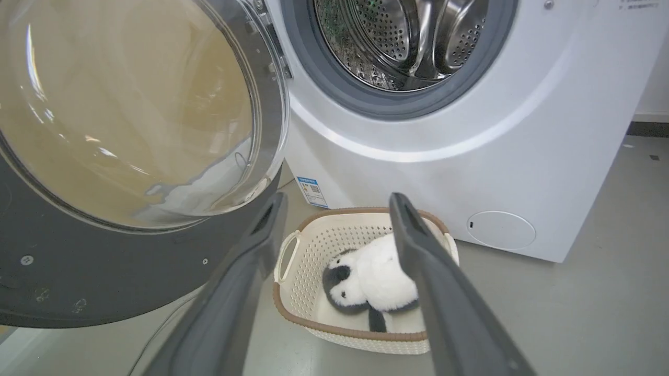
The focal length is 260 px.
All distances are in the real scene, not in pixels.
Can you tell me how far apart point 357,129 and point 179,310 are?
0.65 m

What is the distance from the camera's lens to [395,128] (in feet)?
1.55

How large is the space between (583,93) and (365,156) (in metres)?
0.34

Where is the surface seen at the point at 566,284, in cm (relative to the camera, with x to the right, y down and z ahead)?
(43.8, 18.7, 46.3)

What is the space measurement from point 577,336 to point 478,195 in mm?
280

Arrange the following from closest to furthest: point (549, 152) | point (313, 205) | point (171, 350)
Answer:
1. point (171, 350)
2. point (549, 152)
3. point (313, 205)

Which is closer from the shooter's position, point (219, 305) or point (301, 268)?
point (219, 305)

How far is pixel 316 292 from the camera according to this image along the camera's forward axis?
562mm

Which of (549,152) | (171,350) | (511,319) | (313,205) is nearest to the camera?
(171,350)

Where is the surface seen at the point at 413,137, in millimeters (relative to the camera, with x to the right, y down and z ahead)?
(146, -87, 464)

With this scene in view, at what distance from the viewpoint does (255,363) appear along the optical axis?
0.51 meters

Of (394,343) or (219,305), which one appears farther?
(394,343)

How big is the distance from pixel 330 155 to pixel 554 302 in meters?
0.51

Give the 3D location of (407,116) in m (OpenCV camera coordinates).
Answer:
(0.129, -0.118, 0.444)

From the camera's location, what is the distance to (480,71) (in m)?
0.34

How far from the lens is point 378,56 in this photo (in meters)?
0.76

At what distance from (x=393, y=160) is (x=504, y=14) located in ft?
0.89

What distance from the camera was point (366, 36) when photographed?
73.2 cm

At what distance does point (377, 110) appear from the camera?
46.8 cm

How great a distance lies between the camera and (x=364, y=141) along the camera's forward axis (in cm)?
52.5

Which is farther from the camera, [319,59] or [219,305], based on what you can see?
[319,59]

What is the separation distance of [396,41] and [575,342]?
767 mm

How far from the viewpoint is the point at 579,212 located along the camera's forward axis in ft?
1.25
